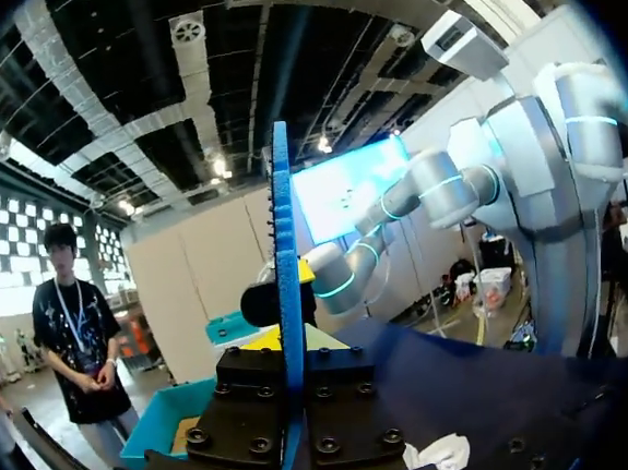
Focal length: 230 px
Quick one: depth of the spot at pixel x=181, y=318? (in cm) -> Around 208.7 cm
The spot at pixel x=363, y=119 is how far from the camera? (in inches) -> Around 234.3 in
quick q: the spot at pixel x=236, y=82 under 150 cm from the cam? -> No
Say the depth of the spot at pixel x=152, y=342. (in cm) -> Around 314.0 cm
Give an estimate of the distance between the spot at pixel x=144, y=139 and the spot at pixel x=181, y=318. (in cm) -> Around 426.6 cm
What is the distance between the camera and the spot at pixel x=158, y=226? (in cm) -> Around 621.6 cm
